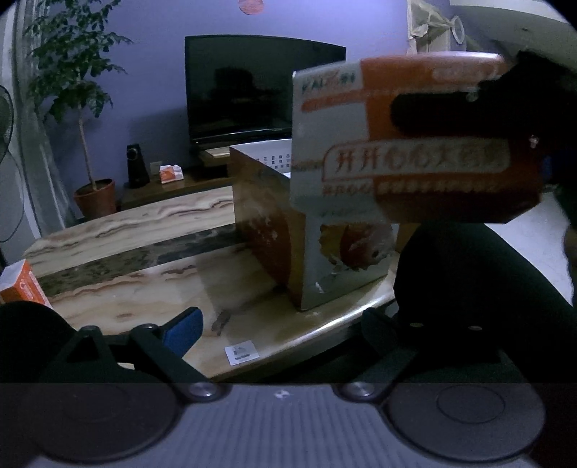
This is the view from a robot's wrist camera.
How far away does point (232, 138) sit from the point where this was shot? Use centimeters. Roughly 154.5 cm
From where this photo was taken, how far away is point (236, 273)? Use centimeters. Roughly 54.2 cm
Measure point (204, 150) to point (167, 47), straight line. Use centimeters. Roughly 77.5 cm
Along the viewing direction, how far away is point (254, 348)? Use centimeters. Roughly 38.5 cm
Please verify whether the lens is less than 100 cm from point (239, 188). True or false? True
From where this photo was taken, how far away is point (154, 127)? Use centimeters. Roughly 146.6 cm
